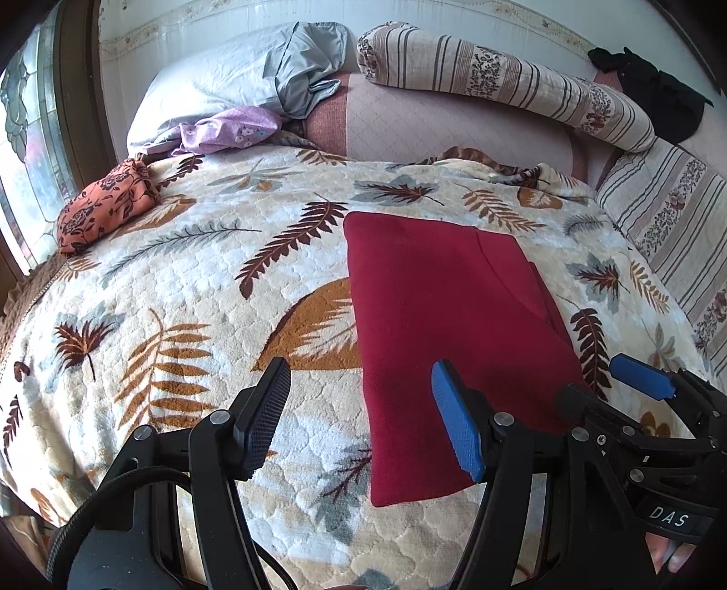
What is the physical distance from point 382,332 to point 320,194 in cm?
32.2

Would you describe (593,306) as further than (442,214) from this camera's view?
No

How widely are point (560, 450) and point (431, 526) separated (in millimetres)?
126

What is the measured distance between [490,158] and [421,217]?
0.297 metres

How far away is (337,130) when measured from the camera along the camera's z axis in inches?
21.55

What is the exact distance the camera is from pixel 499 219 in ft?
1.362

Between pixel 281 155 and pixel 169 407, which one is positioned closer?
pixel 169 407

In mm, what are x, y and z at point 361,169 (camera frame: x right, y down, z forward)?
(5, -256, 519)

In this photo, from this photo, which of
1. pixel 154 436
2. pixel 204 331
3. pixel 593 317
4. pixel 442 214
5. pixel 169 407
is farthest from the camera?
pixel 442 214

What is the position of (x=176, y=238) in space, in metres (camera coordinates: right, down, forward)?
(-0.261, -0.084, 0.332)

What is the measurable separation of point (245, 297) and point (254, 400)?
203mm

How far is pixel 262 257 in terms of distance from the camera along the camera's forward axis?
31.4 centimetres

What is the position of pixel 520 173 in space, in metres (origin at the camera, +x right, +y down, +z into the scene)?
(0.367, -0.283, 0.519)

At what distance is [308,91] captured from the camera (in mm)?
511

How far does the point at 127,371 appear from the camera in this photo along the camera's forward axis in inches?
7.33

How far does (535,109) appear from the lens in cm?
42.8

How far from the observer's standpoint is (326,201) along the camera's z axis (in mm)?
411

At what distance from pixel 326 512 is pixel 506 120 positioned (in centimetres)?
78.7

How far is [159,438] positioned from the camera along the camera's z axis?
0.212ft

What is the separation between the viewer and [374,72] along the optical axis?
456 millimetres

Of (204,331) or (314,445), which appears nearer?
(314,445)

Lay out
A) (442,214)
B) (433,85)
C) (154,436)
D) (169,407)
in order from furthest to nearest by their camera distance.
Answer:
(433,85) > (442,214) > (169,407) > (154,436)

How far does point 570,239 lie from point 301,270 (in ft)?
1.480
